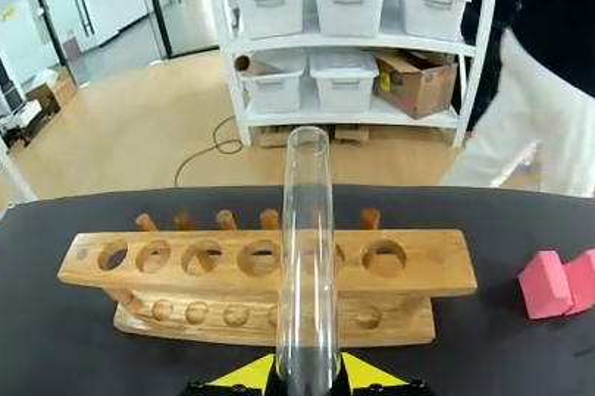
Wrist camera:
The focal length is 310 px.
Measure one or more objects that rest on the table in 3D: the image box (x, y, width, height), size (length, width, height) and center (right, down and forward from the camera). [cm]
pink block: [519, 251, 54, 69]; [4.2, 2.9, 3.9]; [19.3, 6.4, 17.8] cm

